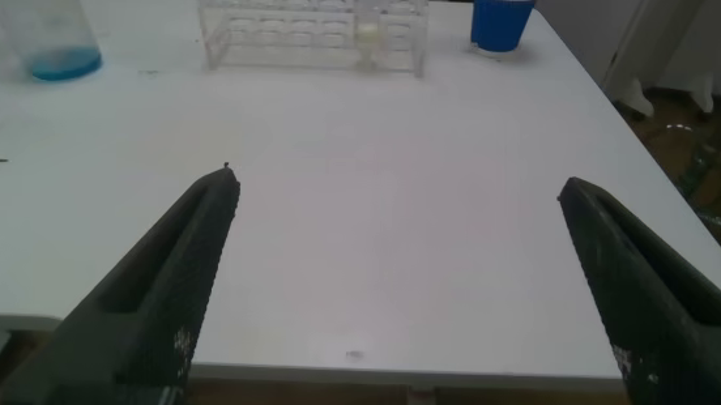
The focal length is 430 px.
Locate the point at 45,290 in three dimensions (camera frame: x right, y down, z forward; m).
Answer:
(-0.196, 0.055, 0.262)

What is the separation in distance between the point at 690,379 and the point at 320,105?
1.268 feet

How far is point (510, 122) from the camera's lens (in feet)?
1.35

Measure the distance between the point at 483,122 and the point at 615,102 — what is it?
5.342ft

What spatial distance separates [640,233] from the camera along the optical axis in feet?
0.31

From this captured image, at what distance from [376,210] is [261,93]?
0.662 feet

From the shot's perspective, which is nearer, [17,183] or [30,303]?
[30,303]

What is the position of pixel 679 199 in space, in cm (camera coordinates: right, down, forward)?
(25.9, -0.3, 33.8)

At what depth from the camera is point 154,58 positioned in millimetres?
485

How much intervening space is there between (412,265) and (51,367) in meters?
0.23

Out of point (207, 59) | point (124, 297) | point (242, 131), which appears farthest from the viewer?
point (207, 59)

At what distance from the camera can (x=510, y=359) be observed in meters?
0.24

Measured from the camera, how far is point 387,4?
1.503 feet

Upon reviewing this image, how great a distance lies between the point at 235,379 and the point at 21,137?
1.009 feet

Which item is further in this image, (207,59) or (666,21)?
(666,21)

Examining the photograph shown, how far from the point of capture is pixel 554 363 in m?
0.24

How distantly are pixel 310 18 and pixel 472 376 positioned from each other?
391 millimetres

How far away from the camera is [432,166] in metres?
0.36

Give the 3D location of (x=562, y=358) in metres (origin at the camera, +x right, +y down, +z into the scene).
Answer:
(0.115, 0.089, 0.238)

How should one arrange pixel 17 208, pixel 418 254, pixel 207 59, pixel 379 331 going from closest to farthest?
pixel 379 331
pixel 418 254
pixel 17 208
pixel 207 59

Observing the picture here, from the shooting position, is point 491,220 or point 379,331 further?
point 491,220

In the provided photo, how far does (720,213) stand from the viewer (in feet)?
4.33

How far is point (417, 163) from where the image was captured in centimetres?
36.1
